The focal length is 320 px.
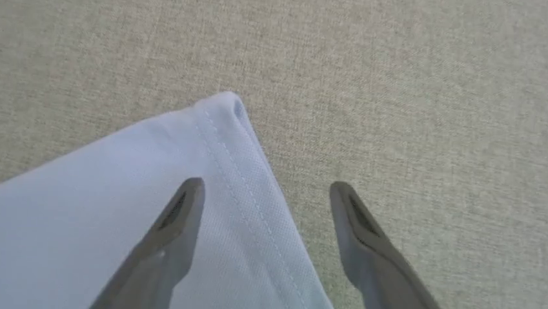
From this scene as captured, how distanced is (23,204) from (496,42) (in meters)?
0.226

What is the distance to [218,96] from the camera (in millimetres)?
130

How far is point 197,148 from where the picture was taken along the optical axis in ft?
0.412

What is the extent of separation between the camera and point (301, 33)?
0.486 feet

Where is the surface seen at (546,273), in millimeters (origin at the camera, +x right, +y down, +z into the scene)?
(118, 52, 140)

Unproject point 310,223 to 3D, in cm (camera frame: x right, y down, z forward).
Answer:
(1.5, 2.8, 12.8)

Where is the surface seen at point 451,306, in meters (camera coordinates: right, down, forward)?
(0.071, 0.061, 0.130)

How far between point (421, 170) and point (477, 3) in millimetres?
100

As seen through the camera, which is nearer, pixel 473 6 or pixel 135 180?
pixel 135 180

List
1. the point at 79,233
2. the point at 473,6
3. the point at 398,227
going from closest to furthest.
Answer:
the point at 79,233
the point at 398,227
the point at 473,6

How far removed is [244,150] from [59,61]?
87 mm

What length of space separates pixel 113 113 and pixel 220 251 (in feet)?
0.229

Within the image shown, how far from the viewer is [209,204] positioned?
4.82 inches

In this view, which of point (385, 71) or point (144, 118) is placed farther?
point (385, 71)

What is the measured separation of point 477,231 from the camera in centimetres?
13.9

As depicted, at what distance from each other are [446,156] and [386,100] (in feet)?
0.118

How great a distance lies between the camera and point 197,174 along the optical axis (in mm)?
123

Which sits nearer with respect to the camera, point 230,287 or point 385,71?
point 230,287

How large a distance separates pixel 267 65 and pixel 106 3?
0.252ft

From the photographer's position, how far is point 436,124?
147 millimetres

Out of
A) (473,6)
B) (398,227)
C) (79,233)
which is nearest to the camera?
(79,233)

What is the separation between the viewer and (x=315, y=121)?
138mm

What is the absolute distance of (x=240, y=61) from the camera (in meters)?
0.139
